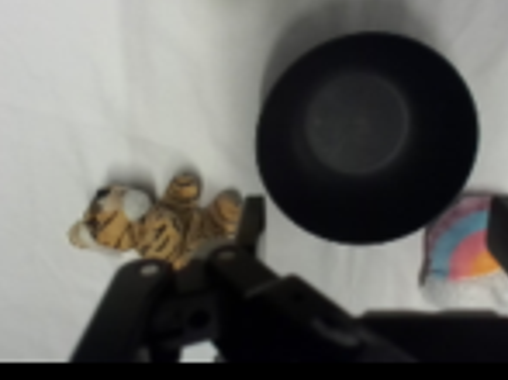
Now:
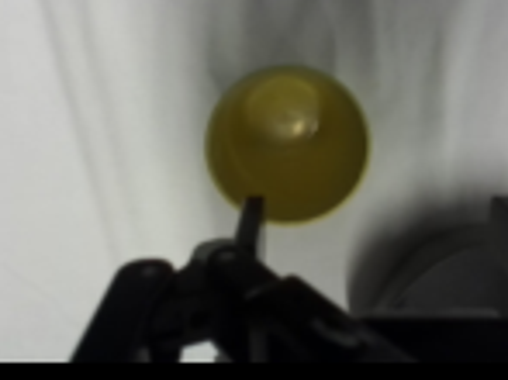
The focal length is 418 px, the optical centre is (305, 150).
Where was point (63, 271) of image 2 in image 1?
[34, 27]
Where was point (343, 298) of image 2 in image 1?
[260, 101]
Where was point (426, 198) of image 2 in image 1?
[339, 25]
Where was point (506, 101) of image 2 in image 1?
out of view
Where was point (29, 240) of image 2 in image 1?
out of view
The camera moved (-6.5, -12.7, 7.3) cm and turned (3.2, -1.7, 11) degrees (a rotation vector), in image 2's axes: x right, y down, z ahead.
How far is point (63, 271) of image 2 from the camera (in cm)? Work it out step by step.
Same point in image 1: (34, 27)
Lens distortion: small
With the camera's turn undone = (34, 27) rotated by (-3.2, 1.7, -11) degrees = (39, 105)
Parallax in y = 105 - 271 = -166 px
Pixels from centre = 105 - 150 = -45 px
Depth = (focal length * move down - pixels from centre * move ahead) / parallax = (418 * (-12.7) - (-45) * 7.3) / (-166) = (-5308.6 - (-328.5)) / (-166) = -4980.1 / (-166) = 30.0 cm
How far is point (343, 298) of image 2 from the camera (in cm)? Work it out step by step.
Same point in image 1: (260, 101)
Lens distortion: small
With the camera's turn undone = (260, 101) rotated by (-3.2, 1.7, -11) degrees = (266, 133)
Parallax in y = 133 - 298 = -165 px
Pixels from centre = 133 - 150 = -17 px
Depth = (focal length * move down - pixels from centre * move ahead) / parallax = (418 * (-12.7) - (-17) * 7.3) / (-165) = (-5308.6 - (-124.1)) / (-165) = -5184.5 / (-165) = 31.4 cm
